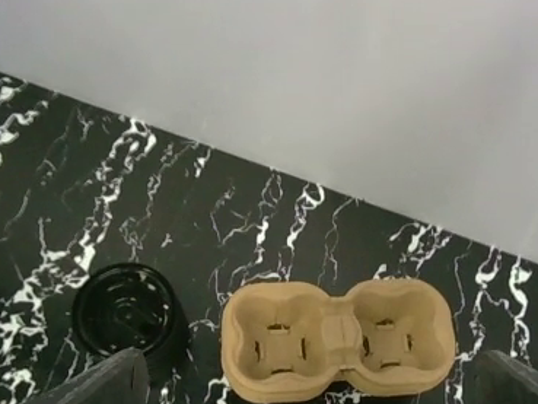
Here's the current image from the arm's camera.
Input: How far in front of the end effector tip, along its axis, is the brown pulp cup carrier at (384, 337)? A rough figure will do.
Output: 25 centimetres
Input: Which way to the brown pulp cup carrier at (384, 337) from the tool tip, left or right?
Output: right
